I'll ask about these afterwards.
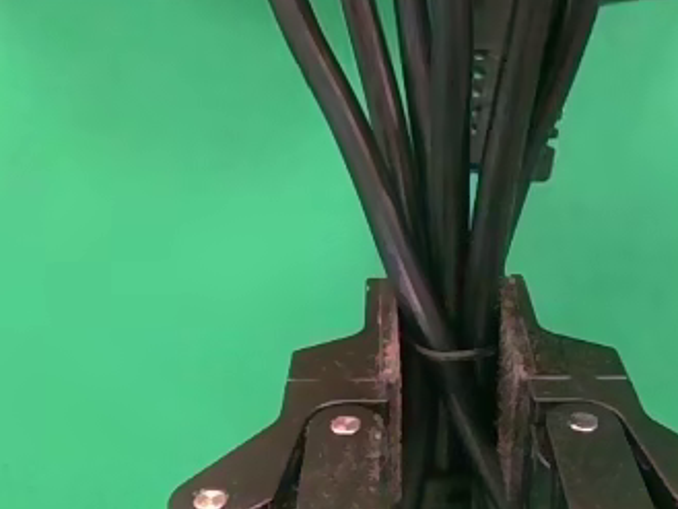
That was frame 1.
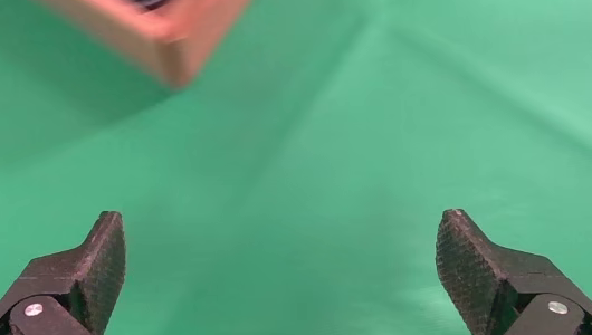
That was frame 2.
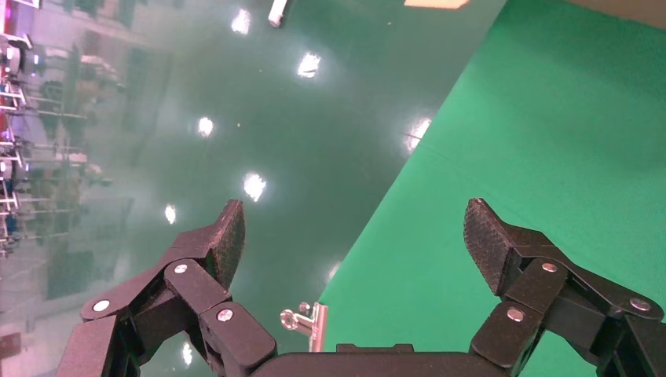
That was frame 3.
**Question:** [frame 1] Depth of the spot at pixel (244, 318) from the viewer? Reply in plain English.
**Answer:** The spot at pixel (244, 318) sits about 37 cm away.

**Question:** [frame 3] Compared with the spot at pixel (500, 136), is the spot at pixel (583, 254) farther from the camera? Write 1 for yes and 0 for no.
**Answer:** 0

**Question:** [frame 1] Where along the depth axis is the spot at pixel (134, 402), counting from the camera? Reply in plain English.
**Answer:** Close to 38 cm.

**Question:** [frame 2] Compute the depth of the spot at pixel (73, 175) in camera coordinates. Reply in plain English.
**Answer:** 27 cm.

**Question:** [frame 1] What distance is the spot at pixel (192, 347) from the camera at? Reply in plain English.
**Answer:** About 38 cm from the camera.

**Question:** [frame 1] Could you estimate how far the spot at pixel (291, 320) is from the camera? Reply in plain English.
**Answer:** About 36 cm from the camera.

